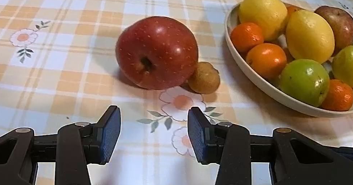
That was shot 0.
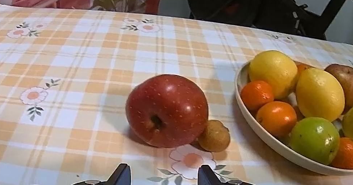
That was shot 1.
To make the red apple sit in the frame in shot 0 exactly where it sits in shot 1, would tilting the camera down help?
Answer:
no
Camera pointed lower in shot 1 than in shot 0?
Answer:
no
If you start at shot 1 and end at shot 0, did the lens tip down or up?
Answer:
down
